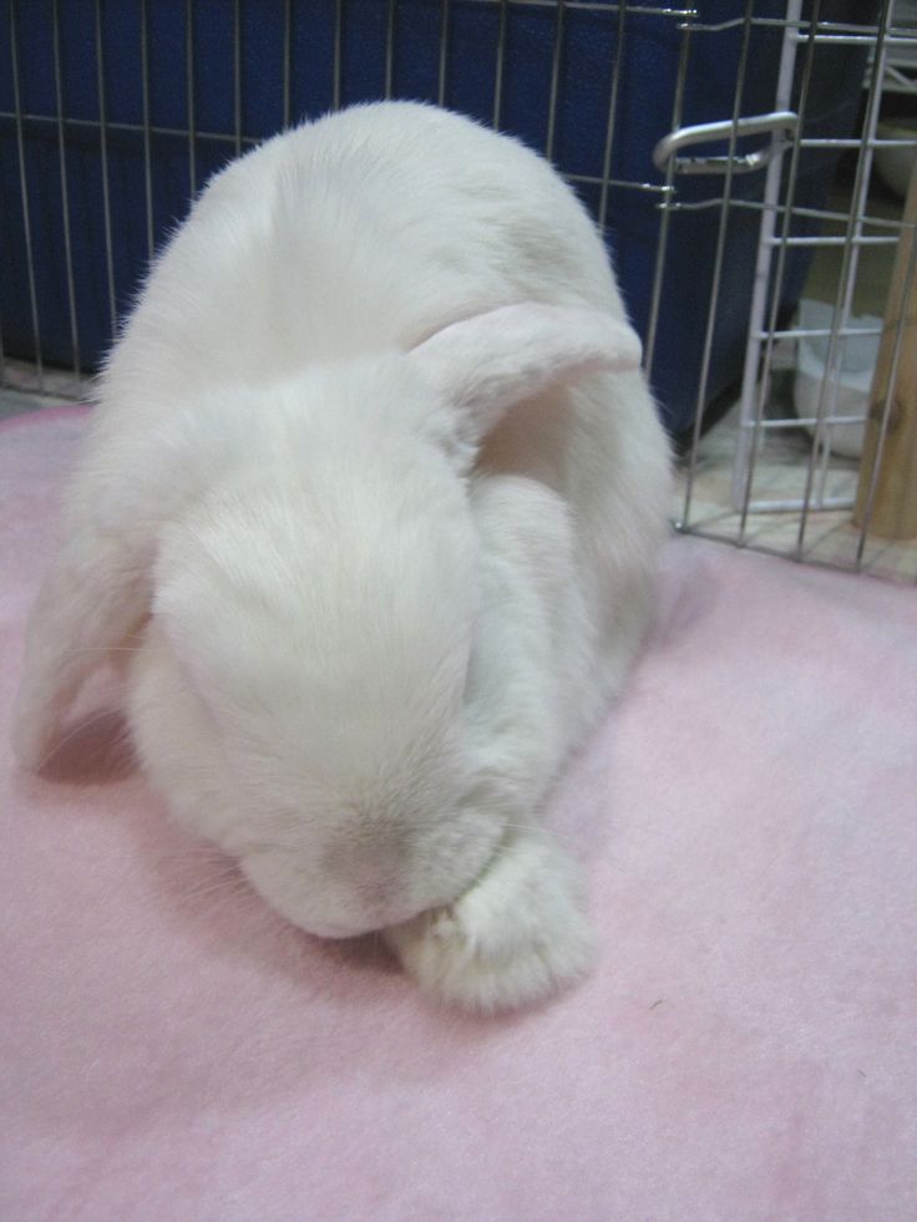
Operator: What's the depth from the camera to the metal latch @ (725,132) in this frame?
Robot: 0.723 m.
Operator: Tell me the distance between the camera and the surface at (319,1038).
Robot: 0.510 m.
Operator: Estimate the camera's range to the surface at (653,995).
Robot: 0.527 m.
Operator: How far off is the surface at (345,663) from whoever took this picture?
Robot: 0.467 m.
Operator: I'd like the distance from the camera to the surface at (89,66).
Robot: 0.894 m.
